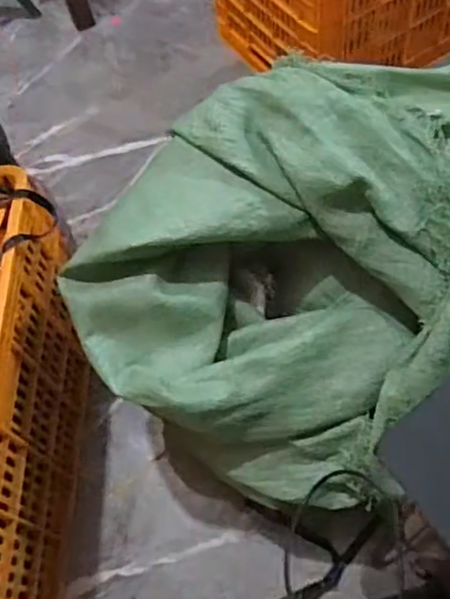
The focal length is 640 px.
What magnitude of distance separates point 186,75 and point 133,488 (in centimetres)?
96.7

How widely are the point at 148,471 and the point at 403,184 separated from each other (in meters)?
0.687

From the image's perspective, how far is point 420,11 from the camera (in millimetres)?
1446

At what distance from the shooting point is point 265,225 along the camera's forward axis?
0.922m

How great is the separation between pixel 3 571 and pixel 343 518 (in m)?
0.525

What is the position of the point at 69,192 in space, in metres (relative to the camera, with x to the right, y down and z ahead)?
(-0.362, -0.251, 1.503)

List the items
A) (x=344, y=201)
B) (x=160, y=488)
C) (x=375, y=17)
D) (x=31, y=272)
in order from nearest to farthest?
1. (x=344, y=201)
2. (x=31, y=272)
3. (x=160, y=488)
4. (x=375, y=17)

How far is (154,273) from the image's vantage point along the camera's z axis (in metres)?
0.923

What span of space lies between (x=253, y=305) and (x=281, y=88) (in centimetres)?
33.7

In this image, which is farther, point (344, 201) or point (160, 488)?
point (160, 488)

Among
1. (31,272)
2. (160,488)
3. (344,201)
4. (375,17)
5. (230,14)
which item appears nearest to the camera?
(344,201)

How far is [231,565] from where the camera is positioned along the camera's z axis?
110.5 centimetres

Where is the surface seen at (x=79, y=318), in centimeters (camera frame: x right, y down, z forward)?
(-20.4, 2.5, 93.0)

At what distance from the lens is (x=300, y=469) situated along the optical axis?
0.984 metres

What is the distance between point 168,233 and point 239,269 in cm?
17.6

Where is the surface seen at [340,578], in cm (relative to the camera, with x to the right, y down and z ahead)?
(19.0, 45.2, 109.6)

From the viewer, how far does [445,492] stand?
0.374 meters

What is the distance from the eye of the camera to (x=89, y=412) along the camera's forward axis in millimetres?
1227

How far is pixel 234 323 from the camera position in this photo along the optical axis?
3.271ft

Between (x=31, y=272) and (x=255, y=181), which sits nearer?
(x=255, y=181)

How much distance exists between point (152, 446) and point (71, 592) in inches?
10.24

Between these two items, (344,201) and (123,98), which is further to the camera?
(123,98)

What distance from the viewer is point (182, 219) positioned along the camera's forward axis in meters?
0.899
